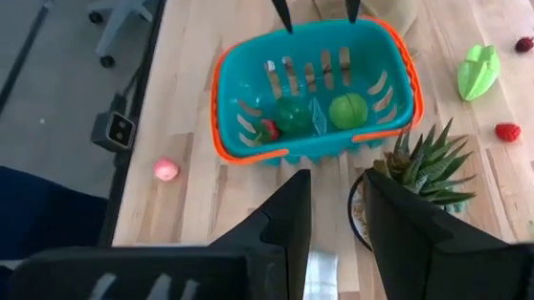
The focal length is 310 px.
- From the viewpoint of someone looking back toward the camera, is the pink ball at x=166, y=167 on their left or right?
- right
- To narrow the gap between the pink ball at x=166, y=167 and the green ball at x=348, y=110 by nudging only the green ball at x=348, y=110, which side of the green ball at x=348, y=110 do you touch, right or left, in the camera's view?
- right
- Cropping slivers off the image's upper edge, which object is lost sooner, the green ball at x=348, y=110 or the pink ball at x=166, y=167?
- the green ball
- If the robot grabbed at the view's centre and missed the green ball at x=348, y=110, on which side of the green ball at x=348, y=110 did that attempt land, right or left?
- left
